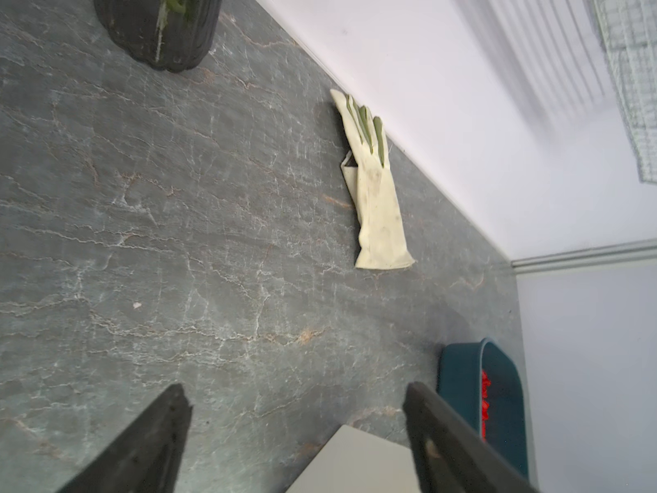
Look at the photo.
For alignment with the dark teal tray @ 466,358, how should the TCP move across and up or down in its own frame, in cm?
It's 26.0 centimetres to the right and 23.9 centimetres down.
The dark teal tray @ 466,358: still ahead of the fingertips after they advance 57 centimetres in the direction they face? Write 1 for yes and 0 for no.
0
